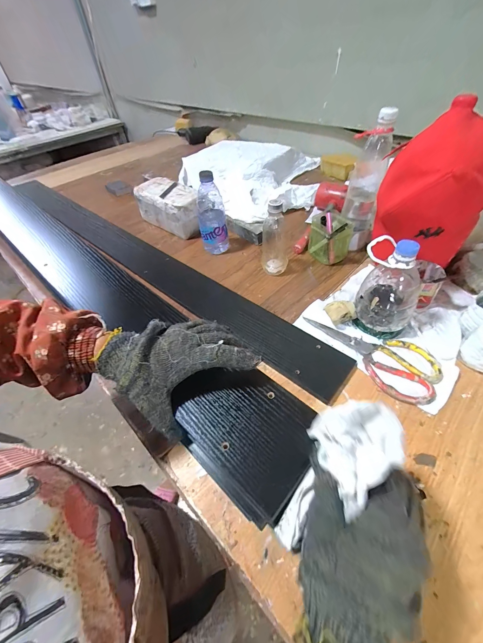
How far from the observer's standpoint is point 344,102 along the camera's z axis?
1.162 meters

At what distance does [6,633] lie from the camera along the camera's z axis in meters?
0.135

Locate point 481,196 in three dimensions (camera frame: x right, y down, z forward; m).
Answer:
(0.388, -0.203, 0.422)

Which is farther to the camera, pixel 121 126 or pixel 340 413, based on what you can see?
pixel 121 126

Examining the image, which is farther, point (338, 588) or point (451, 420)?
point (451, 420)

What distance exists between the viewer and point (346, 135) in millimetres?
1298

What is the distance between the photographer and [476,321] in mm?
451

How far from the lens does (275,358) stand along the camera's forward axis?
0.470 metres

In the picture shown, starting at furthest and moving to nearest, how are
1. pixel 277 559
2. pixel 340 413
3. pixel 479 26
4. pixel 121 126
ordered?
pixel 121 126
pixel 479 26
pixel 277 559
pixel 340 413

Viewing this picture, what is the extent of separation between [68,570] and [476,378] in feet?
1.882

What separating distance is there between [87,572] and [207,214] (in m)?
0.650

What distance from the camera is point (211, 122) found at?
1544 millimetres

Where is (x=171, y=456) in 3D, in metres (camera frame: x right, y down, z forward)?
(-0.102, 0.196, 0.378)

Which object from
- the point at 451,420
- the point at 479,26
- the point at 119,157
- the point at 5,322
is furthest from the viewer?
the point at 119,157

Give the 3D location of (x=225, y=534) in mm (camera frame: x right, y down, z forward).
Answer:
(-20, 259, 317)

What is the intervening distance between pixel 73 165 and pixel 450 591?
1.867 metres

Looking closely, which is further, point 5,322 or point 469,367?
point 469,367

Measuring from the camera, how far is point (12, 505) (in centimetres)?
16.7

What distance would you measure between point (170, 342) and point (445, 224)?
51.7 cm

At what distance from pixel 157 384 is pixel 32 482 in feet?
0.363

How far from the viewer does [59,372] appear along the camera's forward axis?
259mm

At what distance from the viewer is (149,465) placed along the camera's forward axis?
1174mm

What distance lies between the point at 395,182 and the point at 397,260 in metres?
0.166
